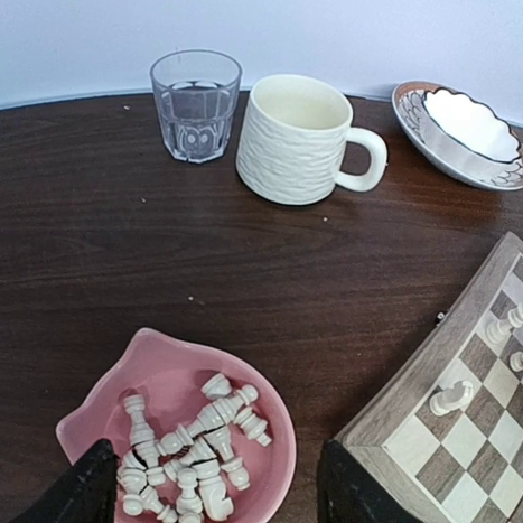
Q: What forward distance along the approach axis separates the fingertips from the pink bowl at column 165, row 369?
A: 12.5 centimeters
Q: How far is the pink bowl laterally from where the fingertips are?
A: 3.4 centimeters left
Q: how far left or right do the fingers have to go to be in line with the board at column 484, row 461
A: 18.8 centimeters right
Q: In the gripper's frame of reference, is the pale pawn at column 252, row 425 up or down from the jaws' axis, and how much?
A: 9.0 centimeters down
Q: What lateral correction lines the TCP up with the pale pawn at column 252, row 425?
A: 2.1 centimeters right
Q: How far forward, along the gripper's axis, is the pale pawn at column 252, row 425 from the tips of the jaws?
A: 9.3 centimeters
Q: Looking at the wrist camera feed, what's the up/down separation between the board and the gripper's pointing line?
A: 11.9 centimeters down
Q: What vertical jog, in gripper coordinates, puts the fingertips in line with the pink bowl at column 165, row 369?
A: 7.3 centimeters down
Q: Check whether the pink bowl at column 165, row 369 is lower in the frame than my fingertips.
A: no
